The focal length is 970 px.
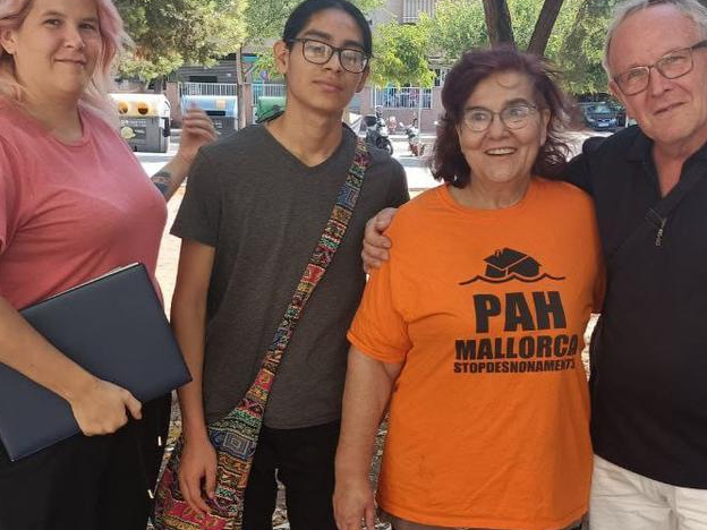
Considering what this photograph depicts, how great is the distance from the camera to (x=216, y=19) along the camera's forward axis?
70.5 feet

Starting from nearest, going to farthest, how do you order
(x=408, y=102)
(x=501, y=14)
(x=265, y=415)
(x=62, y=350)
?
(x=62, y=350) < (x=265, y=415) < (x=501, y=14) < (x=408, y=102)

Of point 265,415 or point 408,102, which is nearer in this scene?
point 265,415

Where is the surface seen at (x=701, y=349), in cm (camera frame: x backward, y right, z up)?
(-222, 81, -20)

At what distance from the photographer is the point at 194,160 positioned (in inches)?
100

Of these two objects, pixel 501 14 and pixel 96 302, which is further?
pixel 501 14

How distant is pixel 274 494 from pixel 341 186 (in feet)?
2.94

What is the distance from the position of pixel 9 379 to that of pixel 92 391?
169 mm

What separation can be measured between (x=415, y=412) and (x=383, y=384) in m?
0.12

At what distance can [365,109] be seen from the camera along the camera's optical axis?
156 feet

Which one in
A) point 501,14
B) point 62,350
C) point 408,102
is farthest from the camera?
point 408,102

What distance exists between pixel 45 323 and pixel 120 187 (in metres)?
0.38

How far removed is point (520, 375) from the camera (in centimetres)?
223

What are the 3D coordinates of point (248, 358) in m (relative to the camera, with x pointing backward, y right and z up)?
(-2.54, -0.27, -0.24)

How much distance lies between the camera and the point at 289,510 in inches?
107

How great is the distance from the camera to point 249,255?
249cm

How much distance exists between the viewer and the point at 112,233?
2253 mm

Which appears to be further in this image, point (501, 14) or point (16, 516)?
point (501, 14)

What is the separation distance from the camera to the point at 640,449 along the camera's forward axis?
2369mm

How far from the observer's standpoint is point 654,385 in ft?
7.52

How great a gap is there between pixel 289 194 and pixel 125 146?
43cm

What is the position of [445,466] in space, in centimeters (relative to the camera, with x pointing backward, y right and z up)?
(-231, 22, -48)

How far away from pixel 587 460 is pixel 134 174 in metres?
1.33
